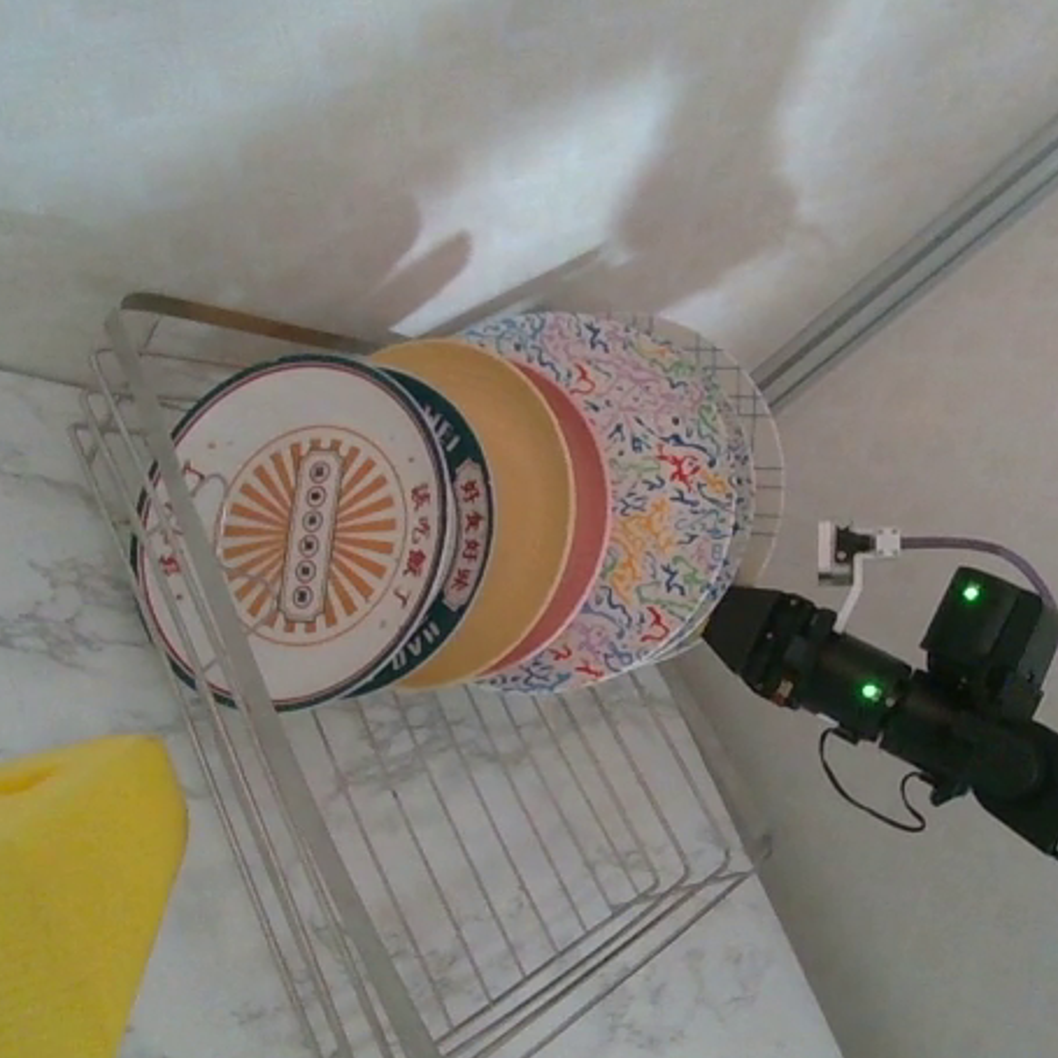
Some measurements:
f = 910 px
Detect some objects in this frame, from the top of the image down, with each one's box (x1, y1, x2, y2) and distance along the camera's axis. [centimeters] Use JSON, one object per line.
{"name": "colorful patterned plate", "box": [465, 314, 737, 693], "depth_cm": 59.4}
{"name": "colorful patterned plate", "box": [619, 316, 786, 660], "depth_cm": 60.7}
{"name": "colorful patterned plate", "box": [614, 316, 756, 660], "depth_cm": 59.3}
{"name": "yellow plate", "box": [370, 339, 574, 691], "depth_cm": 48.7}
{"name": "colorful patterned plate", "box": [133, 356, 453, 709], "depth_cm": 46.1}
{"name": "colorful patterned plate", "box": [488, 365, 612, 674], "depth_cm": 50.1}
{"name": "colorful patterned plate", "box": [353, 370, 495, 695], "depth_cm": 44.8}

